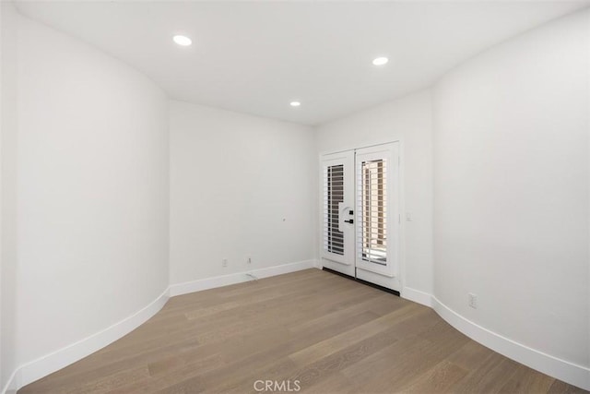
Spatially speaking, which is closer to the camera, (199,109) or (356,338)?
(356,338)

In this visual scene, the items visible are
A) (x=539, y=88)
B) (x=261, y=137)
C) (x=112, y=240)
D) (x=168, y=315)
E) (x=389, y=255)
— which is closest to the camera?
(x=539, y=88)

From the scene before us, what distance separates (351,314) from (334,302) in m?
0.37

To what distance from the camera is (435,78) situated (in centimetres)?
293

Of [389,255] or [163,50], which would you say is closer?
[163,50]

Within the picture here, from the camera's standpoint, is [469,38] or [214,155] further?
[214,155]

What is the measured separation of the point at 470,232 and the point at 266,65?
2.63 m

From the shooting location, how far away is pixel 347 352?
2227 millimetres

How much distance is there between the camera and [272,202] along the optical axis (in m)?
4.45

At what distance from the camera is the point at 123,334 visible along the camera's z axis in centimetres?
247

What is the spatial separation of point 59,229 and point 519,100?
153 inches

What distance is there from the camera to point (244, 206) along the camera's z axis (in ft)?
13.5

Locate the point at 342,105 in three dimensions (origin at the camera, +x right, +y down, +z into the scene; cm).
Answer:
(70, -135, 378)

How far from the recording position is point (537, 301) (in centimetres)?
203

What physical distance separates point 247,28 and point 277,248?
3327 millimetres

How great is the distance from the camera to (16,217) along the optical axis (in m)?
1.80

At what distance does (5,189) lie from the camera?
1.70 meters

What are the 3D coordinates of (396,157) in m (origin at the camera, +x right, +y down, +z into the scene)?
(1.42, -0.55, 3.56)

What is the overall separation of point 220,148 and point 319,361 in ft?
10.0

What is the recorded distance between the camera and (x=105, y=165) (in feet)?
7.73

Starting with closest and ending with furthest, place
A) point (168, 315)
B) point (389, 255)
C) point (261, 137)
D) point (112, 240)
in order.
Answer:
point (112, 240), point (168, 315), point (389, 255), point (261, 137)

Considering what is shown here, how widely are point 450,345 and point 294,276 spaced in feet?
8.19

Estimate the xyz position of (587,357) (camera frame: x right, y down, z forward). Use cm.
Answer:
(206, 113, 180)
